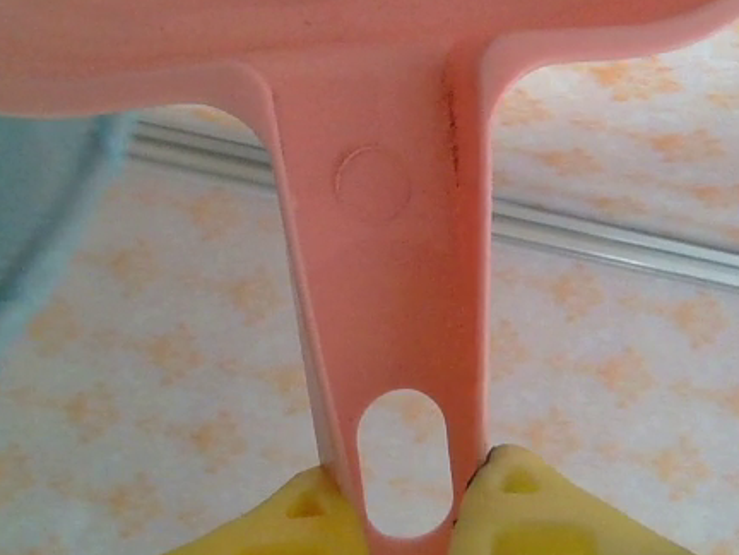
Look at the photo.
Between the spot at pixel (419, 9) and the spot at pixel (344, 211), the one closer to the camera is the spot at pixel (344, 211).
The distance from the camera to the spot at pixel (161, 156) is 26.3 inches.
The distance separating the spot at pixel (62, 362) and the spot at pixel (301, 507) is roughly 25.5 inches.
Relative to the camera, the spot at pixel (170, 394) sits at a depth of 25.7 inches.
